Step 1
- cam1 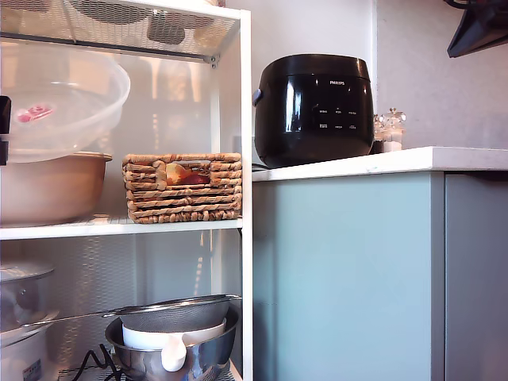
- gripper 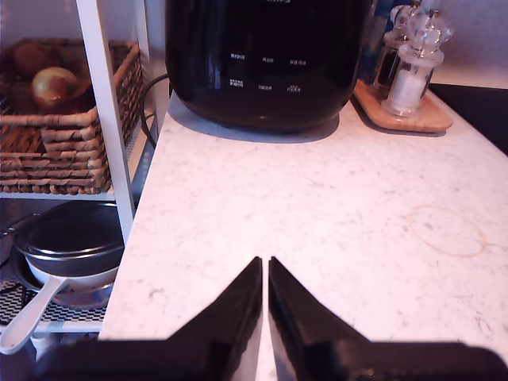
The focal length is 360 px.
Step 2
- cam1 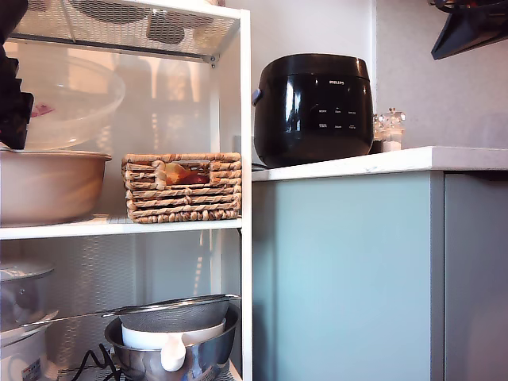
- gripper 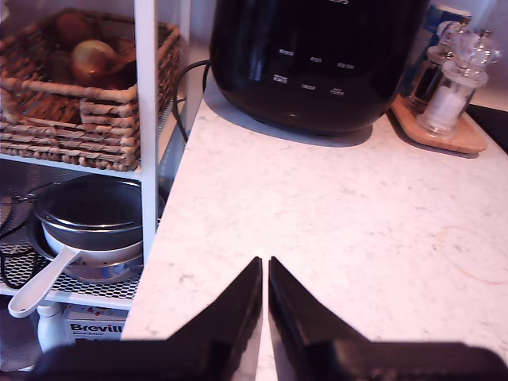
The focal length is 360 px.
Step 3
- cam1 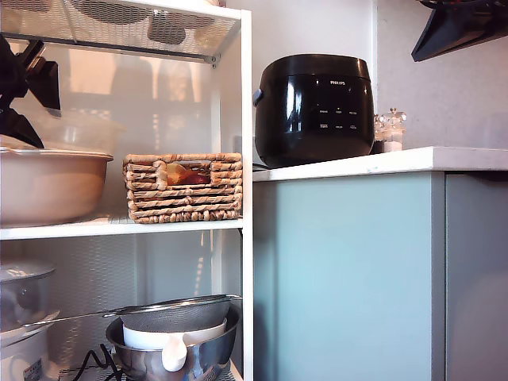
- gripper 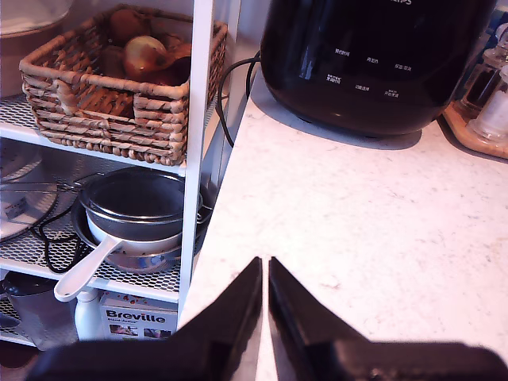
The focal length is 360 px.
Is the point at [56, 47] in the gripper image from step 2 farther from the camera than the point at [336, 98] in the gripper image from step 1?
Yes
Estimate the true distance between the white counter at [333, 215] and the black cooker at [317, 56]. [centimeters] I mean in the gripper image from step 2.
16.1cm
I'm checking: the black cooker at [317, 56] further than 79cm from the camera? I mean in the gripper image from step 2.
No
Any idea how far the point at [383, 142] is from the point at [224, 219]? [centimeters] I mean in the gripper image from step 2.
28.0cm
